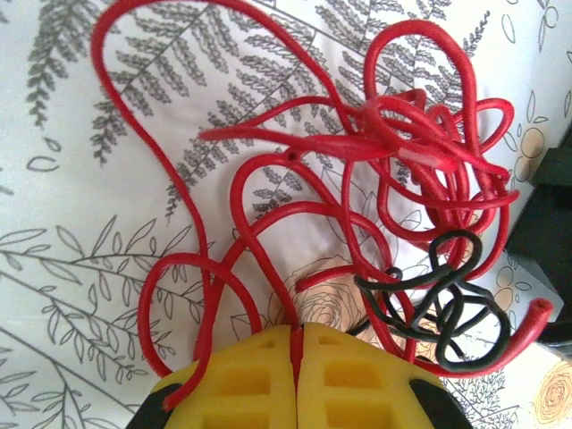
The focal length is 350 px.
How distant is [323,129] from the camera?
9.1 cm

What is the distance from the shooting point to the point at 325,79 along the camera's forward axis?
0.088 metres

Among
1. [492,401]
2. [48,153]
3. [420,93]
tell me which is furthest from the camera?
[492,401]

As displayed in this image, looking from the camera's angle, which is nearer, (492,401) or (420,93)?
(420,93)

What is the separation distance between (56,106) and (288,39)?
5.2 cm

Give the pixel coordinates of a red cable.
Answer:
(295, 161)

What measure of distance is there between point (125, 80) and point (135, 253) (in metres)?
0.037

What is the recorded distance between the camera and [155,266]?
0.263 ft

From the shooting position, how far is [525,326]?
67 millimetres

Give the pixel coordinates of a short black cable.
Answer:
(447, 304)

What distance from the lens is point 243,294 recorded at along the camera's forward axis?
0.087 m

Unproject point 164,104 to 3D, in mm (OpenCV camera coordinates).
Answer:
(-27, -24, 75)

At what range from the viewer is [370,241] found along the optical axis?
0.343 feet

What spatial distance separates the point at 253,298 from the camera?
0.093 meters

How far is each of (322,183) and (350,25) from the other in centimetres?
4.1

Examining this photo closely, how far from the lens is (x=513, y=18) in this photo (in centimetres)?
11.0

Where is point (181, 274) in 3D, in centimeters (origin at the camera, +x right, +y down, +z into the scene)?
(-2.6, 1.4, 8.4)

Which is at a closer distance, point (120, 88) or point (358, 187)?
point (120, 88)
